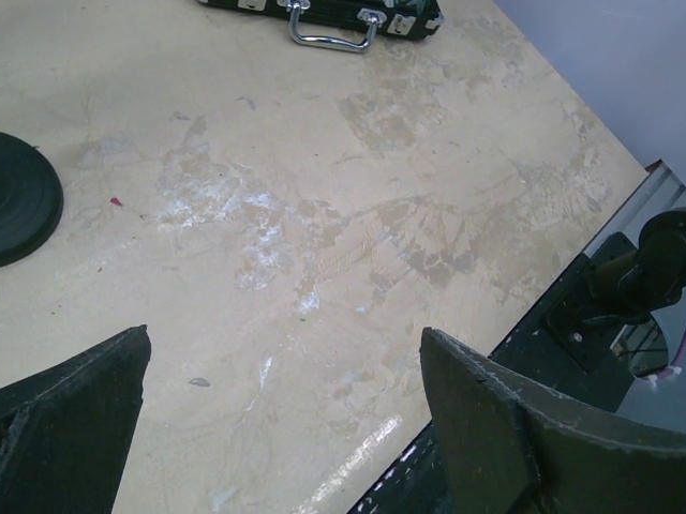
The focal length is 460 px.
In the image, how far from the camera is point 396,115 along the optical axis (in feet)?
1.72

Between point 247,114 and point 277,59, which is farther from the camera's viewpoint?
point 277,59

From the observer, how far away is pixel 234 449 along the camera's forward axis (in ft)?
1.05

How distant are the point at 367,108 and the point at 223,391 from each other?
0.34 metres

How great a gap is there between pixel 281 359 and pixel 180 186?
0.551ft

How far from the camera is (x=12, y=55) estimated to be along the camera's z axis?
368 mm

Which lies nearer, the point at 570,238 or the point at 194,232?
the point at 194,232

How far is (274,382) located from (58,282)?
17.5 centimetres

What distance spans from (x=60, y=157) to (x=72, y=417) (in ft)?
1.07

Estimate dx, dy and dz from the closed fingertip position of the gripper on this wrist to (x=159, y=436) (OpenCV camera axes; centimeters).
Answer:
(-10.7, 9.7, 15.7)

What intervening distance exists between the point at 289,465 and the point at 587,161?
554mm

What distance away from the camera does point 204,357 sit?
0.34 meters

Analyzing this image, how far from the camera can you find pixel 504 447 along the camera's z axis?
0.09 metres

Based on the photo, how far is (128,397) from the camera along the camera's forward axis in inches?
4.84

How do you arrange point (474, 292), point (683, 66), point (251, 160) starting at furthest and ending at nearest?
point (683, 66), point (474, 292), point (251, 160)

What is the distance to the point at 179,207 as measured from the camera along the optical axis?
0.38 m

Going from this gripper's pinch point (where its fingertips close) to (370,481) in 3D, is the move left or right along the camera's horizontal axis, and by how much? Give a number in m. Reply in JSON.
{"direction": "right", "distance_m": 0.039}

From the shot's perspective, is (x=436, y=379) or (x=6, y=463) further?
(x=436, y=379)

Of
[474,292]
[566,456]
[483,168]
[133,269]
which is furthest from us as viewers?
[483,168]

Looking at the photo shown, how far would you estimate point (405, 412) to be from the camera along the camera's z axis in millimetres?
386

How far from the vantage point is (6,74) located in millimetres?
359

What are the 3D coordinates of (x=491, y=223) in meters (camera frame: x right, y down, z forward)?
(0.161, -0.037, 0.517)

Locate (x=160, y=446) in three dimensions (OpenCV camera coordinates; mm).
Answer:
(-124, 128, 302)

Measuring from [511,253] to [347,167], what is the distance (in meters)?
0.20

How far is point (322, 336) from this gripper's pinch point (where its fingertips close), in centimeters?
23.8

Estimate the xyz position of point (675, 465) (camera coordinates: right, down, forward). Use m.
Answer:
(0.034, 0.021, 0.049)

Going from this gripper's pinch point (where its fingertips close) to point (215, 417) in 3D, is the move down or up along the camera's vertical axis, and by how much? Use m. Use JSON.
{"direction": "down", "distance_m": 0.089}
